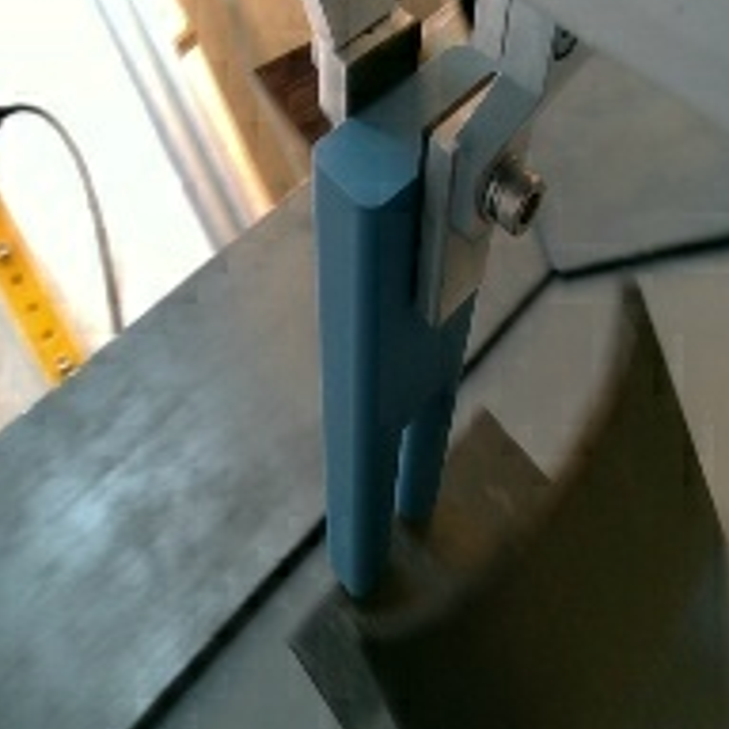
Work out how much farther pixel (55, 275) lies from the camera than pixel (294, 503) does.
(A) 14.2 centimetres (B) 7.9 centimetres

A

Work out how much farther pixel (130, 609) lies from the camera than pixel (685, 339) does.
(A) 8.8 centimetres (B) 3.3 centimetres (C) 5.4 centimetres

C

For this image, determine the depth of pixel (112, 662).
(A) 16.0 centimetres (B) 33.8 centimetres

B

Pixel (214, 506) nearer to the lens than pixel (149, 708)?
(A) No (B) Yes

A

